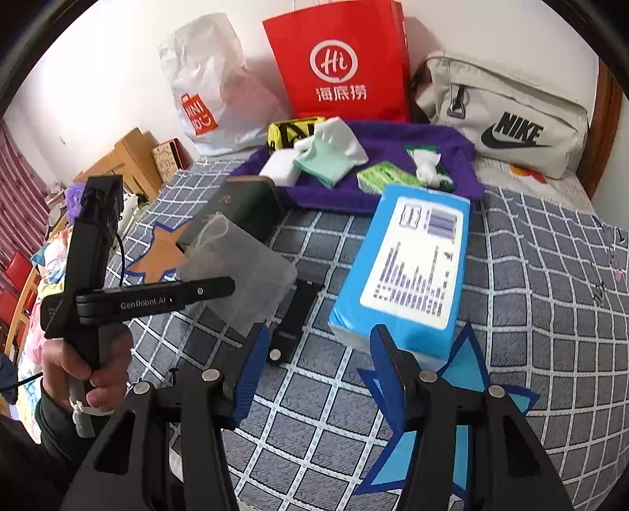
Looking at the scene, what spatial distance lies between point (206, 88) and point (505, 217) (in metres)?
0.522

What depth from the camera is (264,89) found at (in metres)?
0.386

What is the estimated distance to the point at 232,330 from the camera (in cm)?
23.6

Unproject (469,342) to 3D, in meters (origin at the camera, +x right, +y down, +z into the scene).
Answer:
(0.134, 0.066, 0.179)

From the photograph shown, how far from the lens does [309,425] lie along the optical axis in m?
0.171

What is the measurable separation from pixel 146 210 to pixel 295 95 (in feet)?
1.308

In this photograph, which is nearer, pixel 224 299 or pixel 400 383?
pixel 400 383

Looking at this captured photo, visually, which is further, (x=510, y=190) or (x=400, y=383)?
(x=510, y=190)

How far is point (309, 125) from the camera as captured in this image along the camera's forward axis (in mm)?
382

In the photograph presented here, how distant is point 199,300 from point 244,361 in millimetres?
126

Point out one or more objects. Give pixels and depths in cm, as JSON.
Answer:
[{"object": "purple towel", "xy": [413, 137], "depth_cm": 34.9}, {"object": "blue tissue pack", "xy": [409, 267], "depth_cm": 17.1}]

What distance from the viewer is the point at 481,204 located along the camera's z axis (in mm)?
260

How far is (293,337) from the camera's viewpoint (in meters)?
0.219

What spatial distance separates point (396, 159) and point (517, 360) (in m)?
0.320

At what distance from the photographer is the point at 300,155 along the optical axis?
0.323 m

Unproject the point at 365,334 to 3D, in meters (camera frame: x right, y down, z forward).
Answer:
(0.030, 0.044, 0.154)

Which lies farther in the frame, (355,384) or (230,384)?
(355,384)

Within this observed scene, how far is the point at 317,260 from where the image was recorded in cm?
26.6
